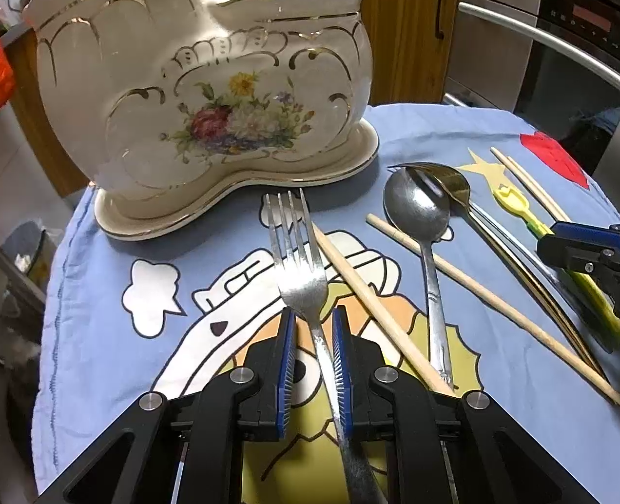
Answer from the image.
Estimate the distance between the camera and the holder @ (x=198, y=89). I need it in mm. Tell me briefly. Depth: 105 mm.
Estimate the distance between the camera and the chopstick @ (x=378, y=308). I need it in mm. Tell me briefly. Depth: 128 mm.
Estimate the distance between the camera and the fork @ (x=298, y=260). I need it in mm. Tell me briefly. Depth: 150 mm.
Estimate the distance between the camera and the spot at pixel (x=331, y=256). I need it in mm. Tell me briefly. Depth: 147 mm.
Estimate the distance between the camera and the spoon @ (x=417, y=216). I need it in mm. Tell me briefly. Depth: 155 mm.
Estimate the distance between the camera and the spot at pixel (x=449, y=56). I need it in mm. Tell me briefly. Depth: 500 mm.
